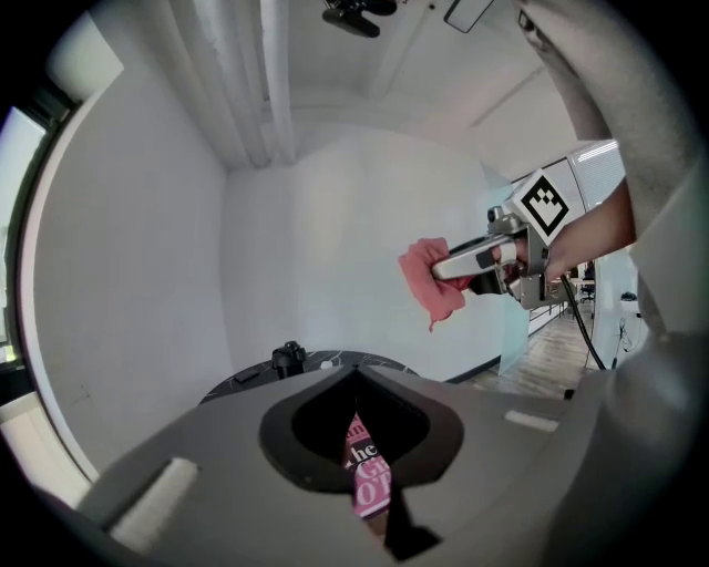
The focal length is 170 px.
the point at (373, 245) or the point at (433, 266) nearer to camera the point at (433, 266)
the point at (326, 196) or the point at (432, 347) nearer to camera the point at (326, 196)
What depth would a depth sensor at the camera report for the point at (340, 244) in mm? 1085 mm
what is distance of the point at (355, 249) to the camera
Report lengths in mm. 1105 mm
Where along the depth axis is the point at (199, 289), counting from the camera in mm? 746 mm
